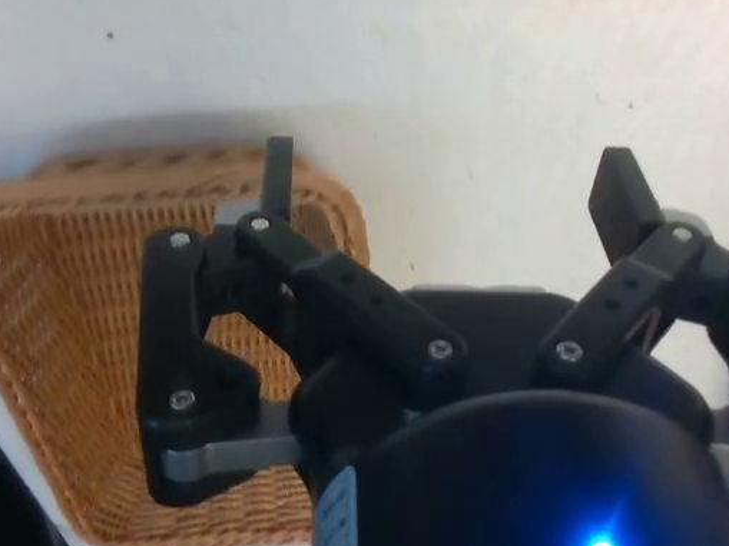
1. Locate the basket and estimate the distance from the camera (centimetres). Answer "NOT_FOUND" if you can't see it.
<37, 338>, 46.8 cm
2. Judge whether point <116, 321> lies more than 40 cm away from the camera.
yes
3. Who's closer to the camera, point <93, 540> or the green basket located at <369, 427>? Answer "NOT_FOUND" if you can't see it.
NOT_FOUND
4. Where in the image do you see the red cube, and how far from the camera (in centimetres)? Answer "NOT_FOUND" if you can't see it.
NOT_FOUND
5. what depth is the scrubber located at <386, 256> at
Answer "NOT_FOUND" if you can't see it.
NOT_FOUND
